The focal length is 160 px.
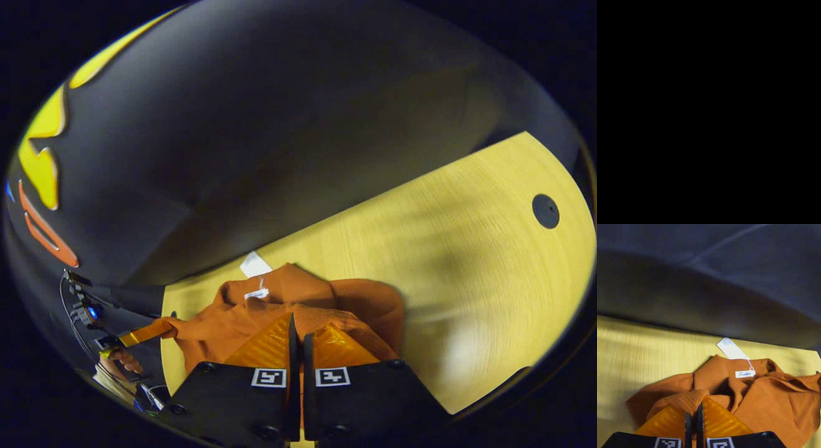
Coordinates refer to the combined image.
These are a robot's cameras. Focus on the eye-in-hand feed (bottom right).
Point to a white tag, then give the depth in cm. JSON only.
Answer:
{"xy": [731, 349], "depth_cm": 31.2}

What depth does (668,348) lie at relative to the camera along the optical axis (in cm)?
24.5

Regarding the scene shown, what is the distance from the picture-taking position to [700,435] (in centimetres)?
7.7

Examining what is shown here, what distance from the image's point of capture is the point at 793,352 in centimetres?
42.6

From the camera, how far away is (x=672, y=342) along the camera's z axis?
10.09 inches

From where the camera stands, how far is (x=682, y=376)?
22.4cm

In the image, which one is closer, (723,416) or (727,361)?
(723,416)

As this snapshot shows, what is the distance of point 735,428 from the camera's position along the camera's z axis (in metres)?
0.08

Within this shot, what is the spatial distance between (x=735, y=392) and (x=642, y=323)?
20.2 cm

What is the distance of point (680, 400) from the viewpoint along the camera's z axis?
12.2 centimetres

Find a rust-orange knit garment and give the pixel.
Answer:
[770,400]

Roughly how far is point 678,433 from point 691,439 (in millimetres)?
10

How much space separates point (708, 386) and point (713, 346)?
0.09 metres

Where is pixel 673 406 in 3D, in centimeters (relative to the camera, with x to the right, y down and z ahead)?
(-2.8, 6.7, 11.3)

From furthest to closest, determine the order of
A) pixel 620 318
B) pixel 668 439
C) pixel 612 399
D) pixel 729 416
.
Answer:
pixel 620 318 → pixel 612 399 → pixel 729 416 → pixel 668 439

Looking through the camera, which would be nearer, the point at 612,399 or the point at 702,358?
the point at 612,399

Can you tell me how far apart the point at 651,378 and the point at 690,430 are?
0.464 ft

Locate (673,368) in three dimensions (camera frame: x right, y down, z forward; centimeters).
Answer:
(-5.6, 5.8, 23.0)

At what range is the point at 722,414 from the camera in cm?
10.3
